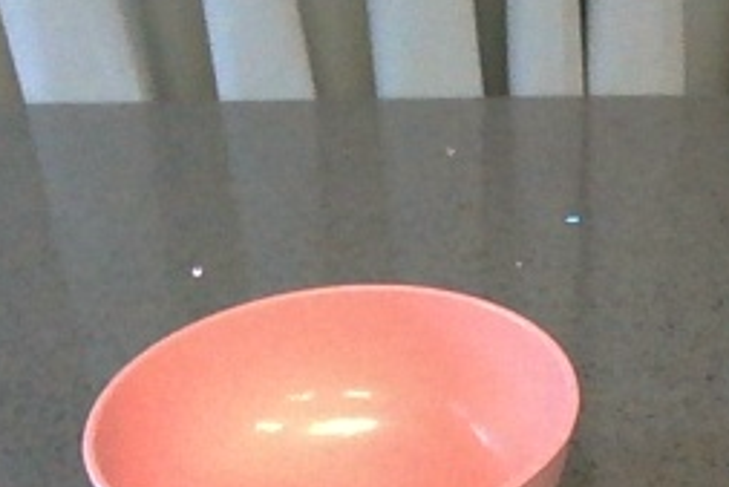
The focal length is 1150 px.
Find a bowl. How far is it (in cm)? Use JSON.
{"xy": [338, 453], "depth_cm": 37.8}
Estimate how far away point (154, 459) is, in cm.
32.9
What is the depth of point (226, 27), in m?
0.714
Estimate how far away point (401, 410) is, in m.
0.384
